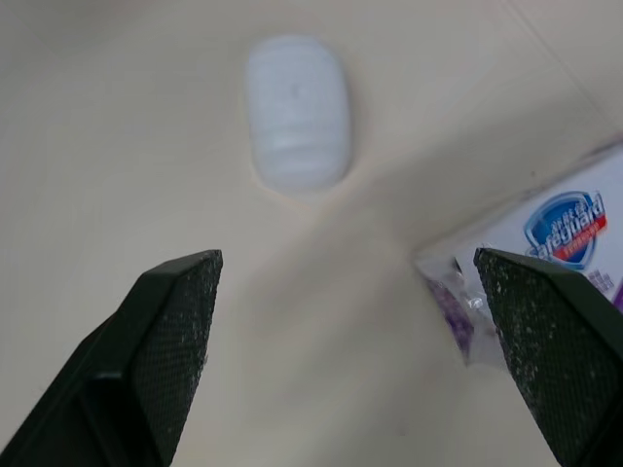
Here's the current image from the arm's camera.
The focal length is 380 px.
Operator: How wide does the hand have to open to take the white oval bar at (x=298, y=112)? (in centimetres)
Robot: ~5.0 cm.
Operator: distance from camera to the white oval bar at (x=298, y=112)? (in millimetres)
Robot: ~171 mm.
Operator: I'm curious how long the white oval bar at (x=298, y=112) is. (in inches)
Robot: ~2.9 in.
